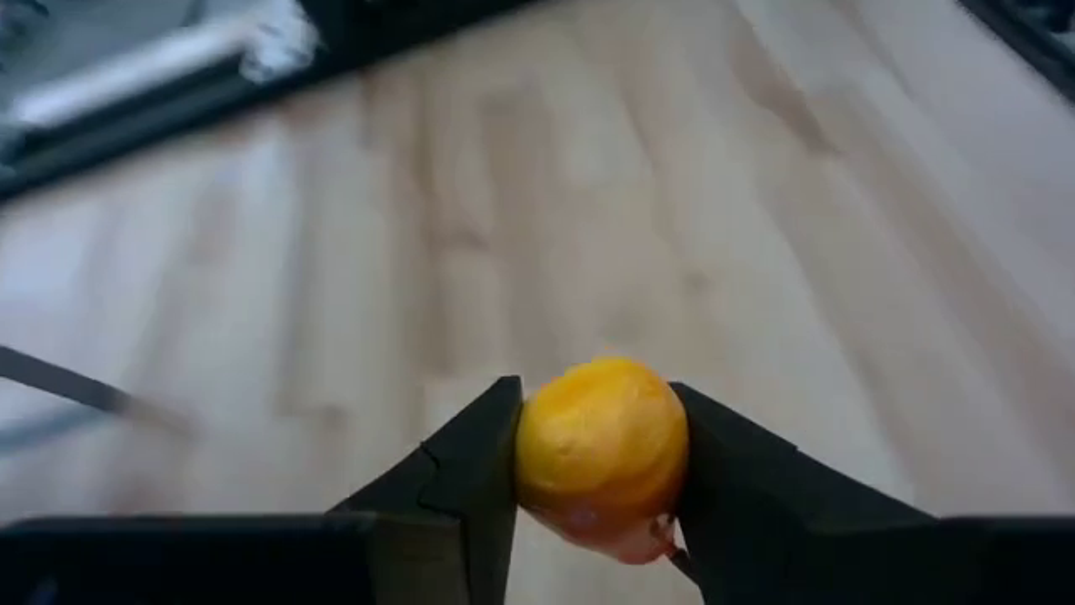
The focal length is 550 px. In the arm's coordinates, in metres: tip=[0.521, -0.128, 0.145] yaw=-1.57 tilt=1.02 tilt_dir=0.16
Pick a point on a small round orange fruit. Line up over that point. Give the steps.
Small round orange fruit: pixel (603, 444)
Where the gripper would land: (592, 402)
Offset right in the image ~ 0.005 m
Offset up in the image ~ -0.019 m
Image right, in the arm's axes = (cos(yaw), sin(yaw)) = (cos(-1.57), sin(-1.57)) = (0.001, -1.000)
Image up, in the arm's axes = (-sin(yaw), cos(yaw)) = (1.000, 0.001)
Move = offset right * image right + offset up * image up = 0.005 * (0.001, -1.000) + (-0.019) * (1.000, 0.001) = (-0.019, -0.005) m
New position = tip + move = (0.521, -0.128) + (-0.019, -0.005) = (0.502, -0.133) m
Length of the move = sqrt((-0.019)**2 + (-0.005)**2) = 0.01965 m
Lined up before moving (within 0.02 m)? 0.01965 < 0.02, so yes
